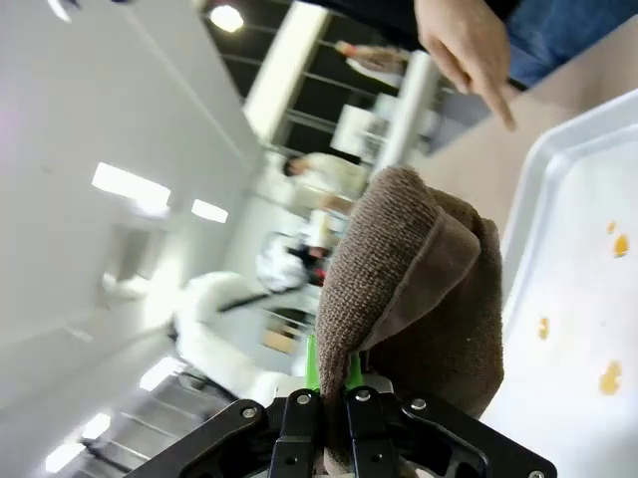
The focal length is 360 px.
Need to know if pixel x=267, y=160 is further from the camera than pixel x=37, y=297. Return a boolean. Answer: true
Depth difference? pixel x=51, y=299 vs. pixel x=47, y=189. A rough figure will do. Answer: about 1ft
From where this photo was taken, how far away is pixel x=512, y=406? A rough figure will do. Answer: about 1ft
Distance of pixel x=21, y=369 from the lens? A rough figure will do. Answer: about 6ft
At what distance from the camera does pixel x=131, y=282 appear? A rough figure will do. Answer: about 10ft
